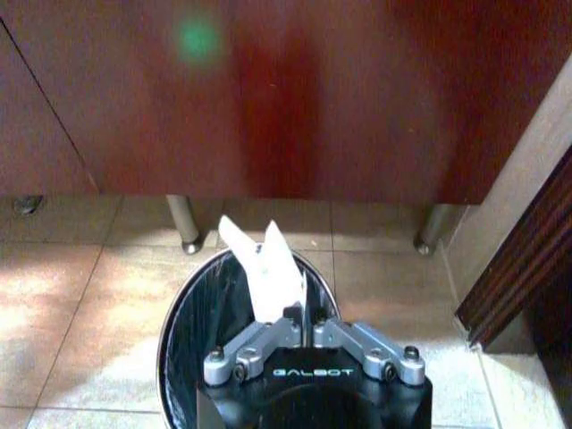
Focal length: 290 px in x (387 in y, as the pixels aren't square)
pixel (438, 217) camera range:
0.67 m
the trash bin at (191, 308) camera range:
0.41 m
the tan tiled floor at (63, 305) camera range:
0.68 m
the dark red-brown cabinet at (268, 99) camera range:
0.44 m
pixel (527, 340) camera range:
0.58 m
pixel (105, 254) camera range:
0.75 m
